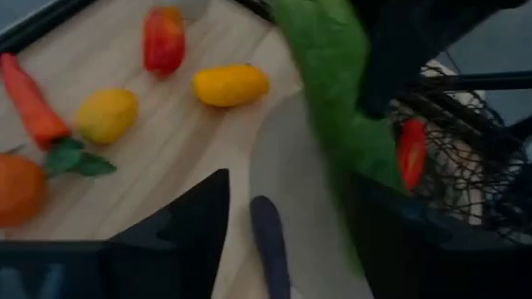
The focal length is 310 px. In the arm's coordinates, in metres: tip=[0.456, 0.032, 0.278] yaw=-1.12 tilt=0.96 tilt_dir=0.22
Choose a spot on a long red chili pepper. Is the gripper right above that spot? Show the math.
Long red chili pepper: at (46, 127)
Where the gripper would land: (191, 281)
Gap right in the picture ≈ -0.179 m
Gap up in the picture ≈ 0.138 m
Picture right, in the arm's axes = (cos(yaw), sin(yaw)) = (cos(-1.12), sin(-1.12)) = (0.436, -0.900)
Picture up, in the arm's axes = (-sin(yaw), cos(yaw)) = (0.900, 0.436)
Move = gap right × picture right + gap up × picture up = -0.179 × (0.436, -0.900) + 0.138 × (0.900, 0.436) = (0.046, 0.221) m
Target = tip + move = (0.456, 0.032) + (0.046, 0.221) = (0.502, 0.253) m
Length of the move = √(0.046² + 0.221²) = 0.226 m
Lined up (within 0.02 m)? 0.226 ≥ 0.02, so no
